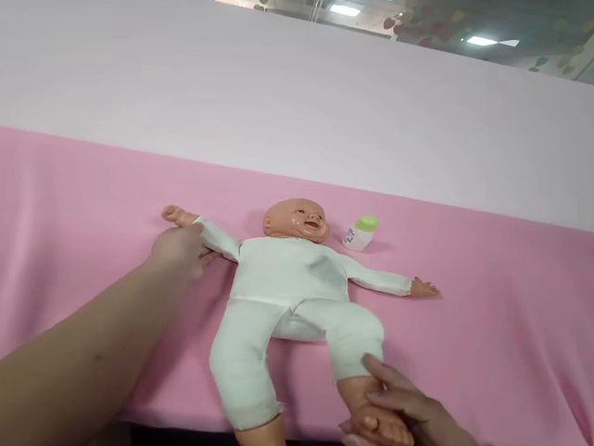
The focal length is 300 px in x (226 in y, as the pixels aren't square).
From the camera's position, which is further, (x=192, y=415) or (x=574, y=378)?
(x=574, y=378)

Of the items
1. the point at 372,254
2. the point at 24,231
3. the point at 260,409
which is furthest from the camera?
the point at 372,254

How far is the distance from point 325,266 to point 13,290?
41.3cm

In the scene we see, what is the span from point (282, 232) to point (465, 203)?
0.937 m

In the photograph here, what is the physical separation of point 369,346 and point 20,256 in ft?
1.610

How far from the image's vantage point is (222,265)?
1.508ft

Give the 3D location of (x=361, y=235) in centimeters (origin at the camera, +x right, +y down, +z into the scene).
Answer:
(12.3, 3.2, 59.4)

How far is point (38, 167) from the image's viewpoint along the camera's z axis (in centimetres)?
60.4

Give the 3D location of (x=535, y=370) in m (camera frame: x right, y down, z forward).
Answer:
(0.324, 0.268, 0.442)

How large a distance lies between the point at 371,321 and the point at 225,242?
26.3 centimetres

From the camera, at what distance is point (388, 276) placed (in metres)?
0.499

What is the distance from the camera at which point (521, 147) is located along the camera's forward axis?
3.303 ft

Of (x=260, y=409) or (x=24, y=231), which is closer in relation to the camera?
(x=260, y=409)

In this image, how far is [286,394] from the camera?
32.5cm

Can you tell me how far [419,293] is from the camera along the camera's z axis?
1.697 feet

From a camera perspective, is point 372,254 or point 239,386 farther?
point 372,254

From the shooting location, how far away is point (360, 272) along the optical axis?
19.03 inches

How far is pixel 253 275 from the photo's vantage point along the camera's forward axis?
1.326 ft

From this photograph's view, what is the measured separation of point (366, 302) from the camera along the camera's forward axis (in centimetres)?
48.3

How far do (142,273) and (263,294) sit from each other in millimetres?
147

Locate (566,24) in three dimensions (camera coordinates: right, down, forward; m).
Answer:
(1.593, -1.571, 1.903)

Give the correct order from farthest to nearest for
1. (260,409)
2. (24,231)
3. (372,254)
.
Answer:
(372,254), (24,231), (260,409)

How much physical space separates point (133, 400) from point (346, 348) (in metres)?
0.218
